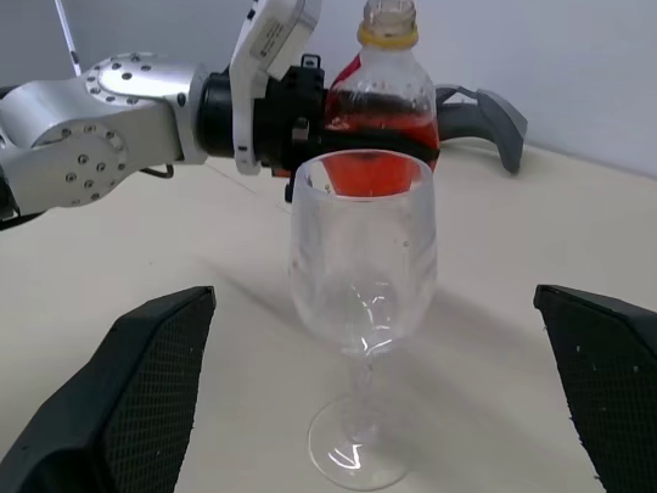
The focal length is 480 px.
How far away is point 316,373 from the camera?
31.9cm

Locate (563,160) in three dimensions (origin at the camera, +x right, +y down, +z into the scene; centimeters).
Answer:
(29.9, -10.9, 60.5)

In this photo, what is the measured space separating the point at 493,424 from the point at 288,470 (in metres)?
0.122

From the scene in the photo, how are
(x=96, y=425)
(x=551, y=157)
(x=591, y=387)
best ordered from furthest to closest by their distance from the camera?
(x=551, y=157), (x=591, y=387), (x=96, y=425)

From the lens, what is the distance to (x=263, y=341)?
345 millimetres

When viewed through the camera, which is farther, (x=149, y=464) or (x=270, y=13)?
(x=270, y=13)

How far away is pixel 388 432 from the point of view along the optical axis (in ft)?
0.913

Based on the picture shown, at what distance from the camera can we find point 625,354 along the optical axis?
0.073 meters

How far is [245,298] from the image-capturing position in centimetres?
38.8

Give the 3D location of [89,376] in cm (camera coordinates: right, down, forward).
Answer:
(-3.3, 1.8, 6.4)

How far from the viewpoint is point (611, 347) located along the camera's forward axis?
7.7 centimetres

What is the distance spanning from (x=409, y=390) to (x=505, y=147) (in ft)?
1.125

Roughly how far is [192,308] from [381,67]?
205mm

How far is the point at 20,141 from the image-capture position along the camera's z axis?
24.5 centimetres

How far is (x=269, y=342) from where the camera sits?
0.344 metres

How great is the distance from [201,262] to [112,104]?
19.4 centimetres

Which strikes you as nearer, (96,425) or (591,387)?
(96,425)

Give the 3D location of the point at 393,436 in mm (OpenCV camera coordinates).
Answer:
(38, 111, 276)

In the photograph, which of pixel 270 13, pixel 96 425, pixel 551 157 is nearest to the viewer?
pixel 96 425

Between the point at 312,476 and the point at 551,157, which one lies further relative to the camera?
the point at 551,157

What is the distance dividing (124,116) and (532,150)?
1.751 ft

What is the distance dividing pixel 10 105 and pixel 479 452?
0.317 meters

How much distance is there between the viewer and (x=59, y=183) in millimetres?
260
